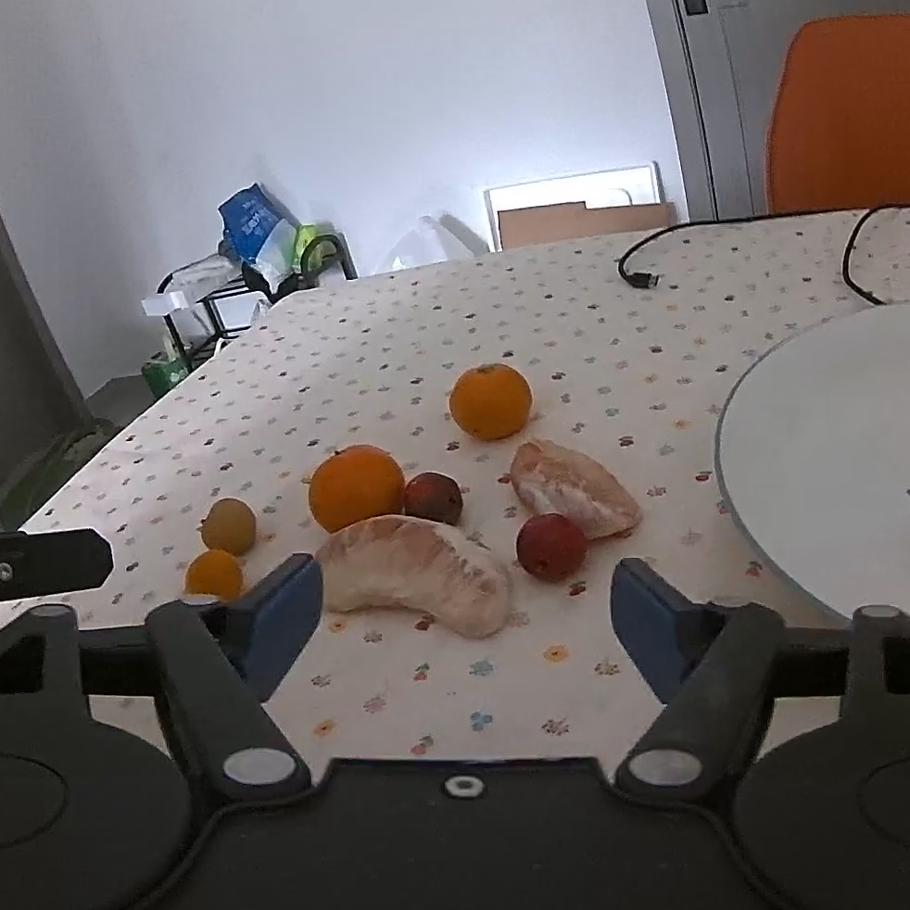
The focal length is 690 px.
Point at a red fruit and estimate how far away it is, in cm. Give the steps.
Location: (549, 541)
Edges: (522, 528), (580, 567)
Apparent size = √((580 - 522)² + (567 - 528)²) = 70 px
Actual size ≈ 2.6 cm
Distance from the camera = focal length × actual size / apparent size = 690 × 2.6 / 70 = 25.6 cm
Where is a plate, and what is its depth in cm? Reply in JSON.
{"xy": [849, 440], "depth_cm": 24.5}
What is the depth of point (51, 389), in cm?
247.8
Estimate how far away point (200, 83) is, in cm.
188.1
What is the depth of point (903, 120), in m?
0.57
